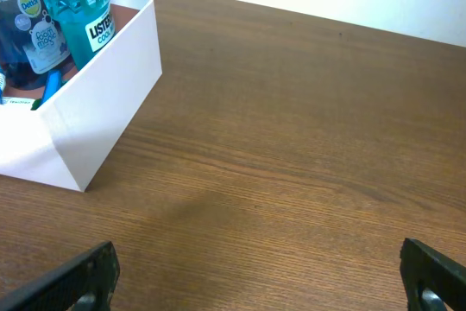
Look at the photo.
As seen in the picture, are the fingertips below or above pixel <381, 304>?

Above.

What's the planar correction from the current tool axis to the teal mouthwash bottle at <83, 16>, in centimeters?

Left by 14.2 cm, up by 8.0 cm.

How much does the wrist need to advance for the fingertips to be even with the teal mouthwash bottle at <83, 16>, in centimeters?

18.5 cm.

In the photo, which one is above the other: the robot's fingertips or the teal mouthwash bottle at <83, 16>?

The teal mouthwash bottle at <83, 16>.

